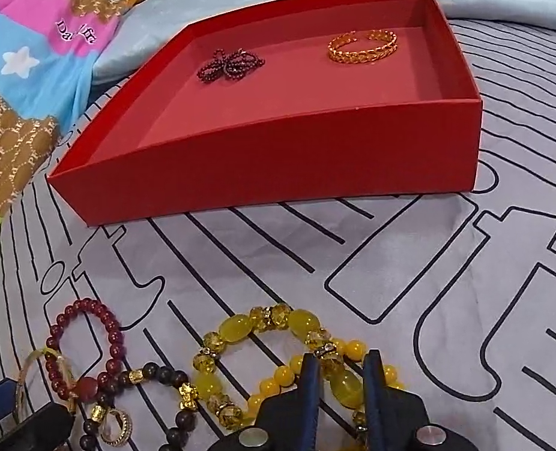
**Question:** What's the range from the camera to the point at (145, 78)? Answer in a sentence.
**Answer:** It's 0.292 metres away.

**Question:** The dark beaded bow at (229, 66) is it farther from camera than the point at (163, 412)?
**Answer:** Yep

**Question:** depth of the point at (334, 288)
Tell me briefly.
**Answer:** Close to 0.148 metres.

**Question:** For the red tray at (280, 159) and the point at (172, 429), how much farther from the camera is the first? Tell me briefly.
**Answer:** Close to 0.038 metres.

